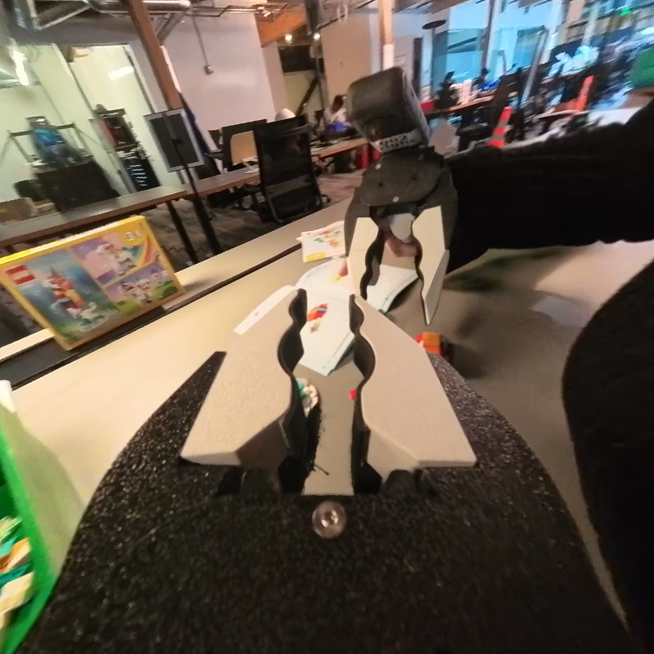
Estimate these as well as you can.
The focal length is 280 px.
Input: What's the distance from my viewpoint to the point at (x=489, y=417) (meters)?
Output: 0.073 m.
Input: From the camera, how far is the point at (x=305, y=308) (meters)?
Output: 0.133 m.
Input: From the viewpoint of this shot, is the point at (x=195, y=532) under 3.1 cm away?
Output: No.
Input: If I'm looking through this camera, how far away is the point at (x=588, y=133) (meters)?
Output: 0.287 m.
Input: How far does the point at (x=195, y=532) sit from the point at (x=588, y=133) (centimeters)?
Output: 44.5 cm.
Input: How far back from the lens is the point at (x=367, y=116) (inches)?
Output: 7.7 in.
